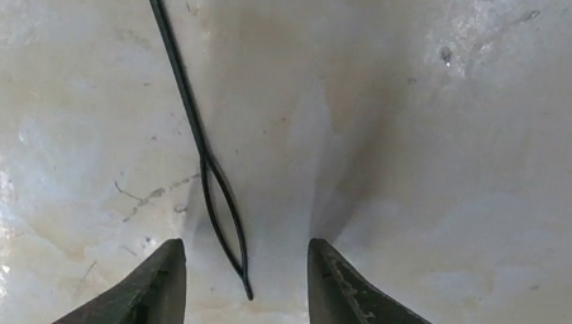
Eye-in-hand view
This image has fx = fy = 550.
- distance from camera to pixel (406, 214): 14.3 cm
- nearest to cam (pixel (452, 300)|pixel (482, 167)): Pixel (482, 167)
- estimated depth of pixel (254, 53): 12.6 cm
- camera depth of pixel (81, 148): 14.3 cm
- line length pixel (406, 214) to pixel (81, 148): 8.7 cm
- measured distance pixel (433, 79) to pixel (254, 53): 4.1 cm
